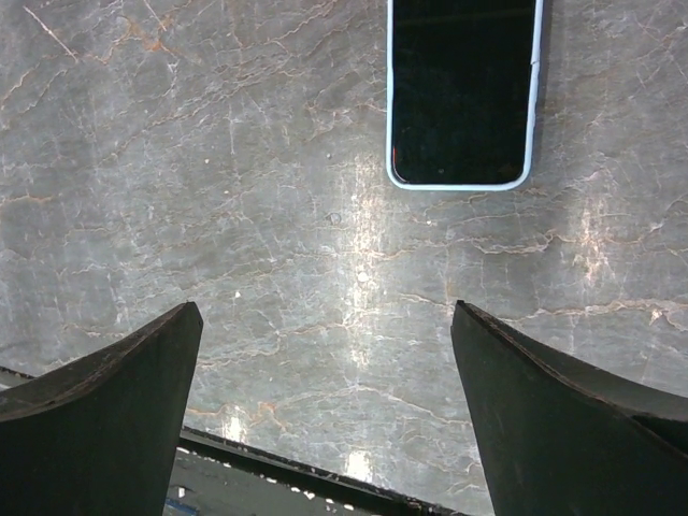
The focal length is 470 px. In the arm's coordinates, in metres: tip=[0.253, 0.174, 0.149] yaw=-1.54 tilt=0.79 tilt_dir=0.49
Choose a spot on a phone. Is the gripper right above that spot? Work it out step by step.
Phone: at (464, 42)
Going straight down, the gripper lands at: (424, 246)
Offset right in the picture ≈ 0.021 m
Offset up in the picture ≈ 0.108 m
Picture right, in the arm's axes = (cos(yaw), sin(yaw)) = (cos(-1.54), sin(-1.54)) = (0.031, -1.000)
Picture up, in the arm's axes = (-sin(yaw), cos(yaw)) = (1.000, 0.031)
Move = offset right × picture right + offset up × picture up = 0.021 × (0.031, -1.000) + 0.108 × (1.000, 0.031) = (0.109, -0.018) m
New position = tip + move = (0.253, 0.174) + (0.109, -0.018) = (0.362, 0.156) m
Distance to move = √(0.109² + (-0.018)²) = 0.110 m
Lined up (within 0.02 m)? 0.110 ≥ 0.02, so no
